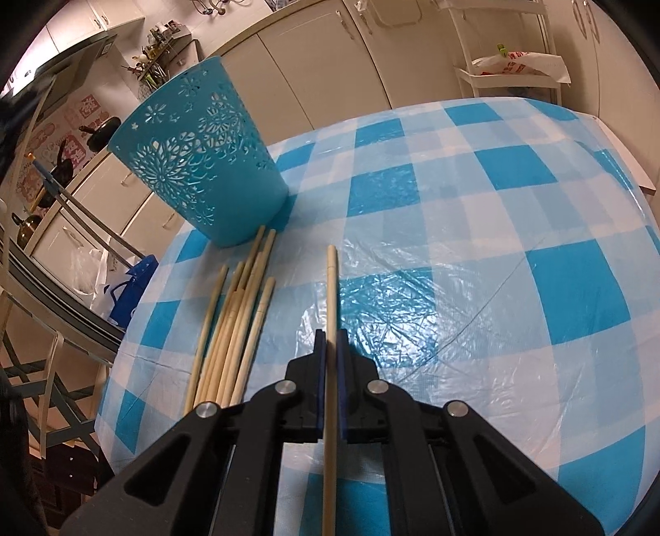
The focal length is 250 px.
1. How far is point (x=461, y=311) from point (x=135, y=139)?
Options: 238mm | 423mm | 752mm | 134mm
238mm
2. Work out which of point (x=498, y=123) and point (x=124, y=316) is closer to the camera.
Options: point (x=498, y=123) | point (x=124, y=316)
point (x=498, y=123)
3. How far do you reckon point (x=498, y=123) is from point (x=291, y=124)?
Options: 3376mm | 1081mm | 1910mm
1081mm
